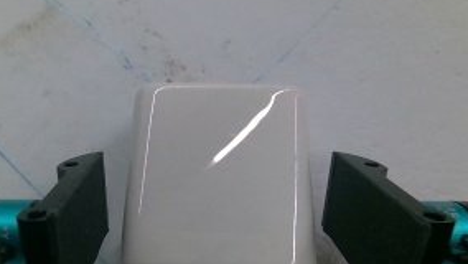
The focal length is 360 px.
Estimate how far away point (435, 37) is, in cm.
12.8
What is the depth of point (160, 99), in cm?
9.5
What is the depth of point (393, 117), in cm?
11.9
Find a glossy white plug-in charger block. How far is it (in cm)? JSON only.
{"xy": [219, 212], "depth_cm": 8.5}
